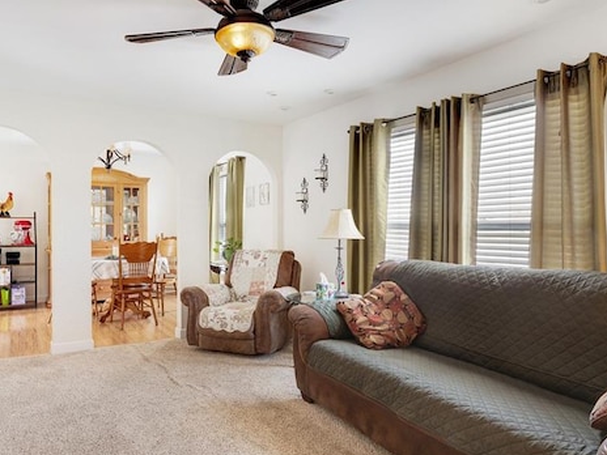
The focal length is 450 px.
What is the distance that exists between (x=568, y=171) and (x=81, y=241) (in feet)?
13.1

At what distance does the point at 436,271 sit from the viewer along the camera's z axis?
9.88ft

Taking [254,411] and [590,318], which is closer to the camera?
[590,318]

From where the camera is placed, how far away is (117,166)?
743 centimetres

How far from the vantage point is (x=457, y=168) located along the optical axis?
3.36m

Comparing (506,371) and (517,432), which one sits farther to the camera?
(506,371)

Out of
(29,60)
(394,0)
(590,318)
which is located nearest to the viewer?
(590,318)

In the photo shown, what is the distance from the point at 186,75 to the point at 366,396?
9.26 ft

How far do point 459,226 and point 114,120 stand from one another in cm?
343

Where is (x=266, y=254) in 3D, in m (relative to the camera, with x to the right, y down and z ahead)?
(-0.42, 0.29, 4.85)

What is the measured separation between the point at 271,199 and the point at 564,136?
369cm

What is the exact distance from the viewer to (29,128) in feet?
13.1

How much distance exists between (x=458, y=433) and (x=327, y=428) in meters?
0.98

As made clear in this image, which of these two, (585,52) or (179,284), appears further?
(179,284)

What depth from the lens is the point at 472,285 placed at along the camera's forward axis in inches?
107

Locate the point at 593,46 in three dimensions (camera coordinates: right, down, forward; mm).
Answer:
(1676, -1055, 2726)

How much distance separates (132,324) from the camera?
527 centimetres

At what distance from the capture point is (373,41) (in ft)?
10.2

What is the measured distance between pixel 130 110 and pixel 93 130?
1.44 ft

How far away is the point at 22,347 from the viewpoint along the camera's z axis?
169 inches

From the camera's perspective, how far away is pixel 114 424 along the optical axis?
265cm

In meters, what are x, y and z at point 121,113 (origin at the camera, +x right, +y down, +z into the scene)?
(-1.88, -1.18, 4.46)

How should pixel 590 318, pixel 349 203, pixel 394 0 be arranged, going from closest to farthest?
pixel 590 318 < pixel 394 0 < pixel 349 203
